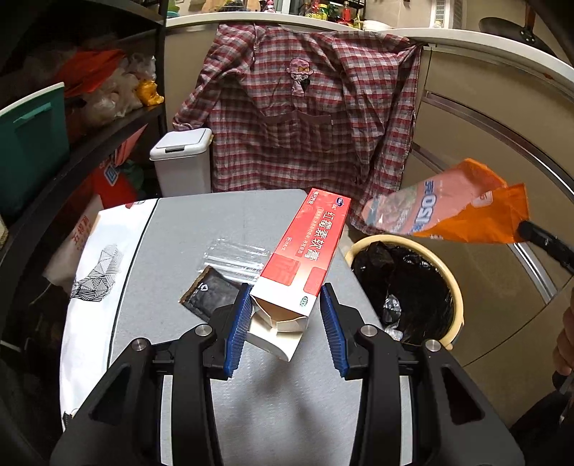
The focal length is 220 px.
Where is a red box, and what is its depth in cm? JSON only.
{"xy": [286, 290], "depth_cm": 11.3}
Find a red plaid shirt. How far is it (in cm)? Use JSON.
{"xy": [304, 110], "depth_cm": 73.3}
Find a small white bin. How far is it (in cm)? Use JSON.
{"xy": [180, 157], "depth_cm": 59.6}
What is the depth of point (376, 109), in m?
0.559
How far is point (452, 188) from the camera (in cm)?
21.6
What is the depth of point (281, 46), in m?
0.605
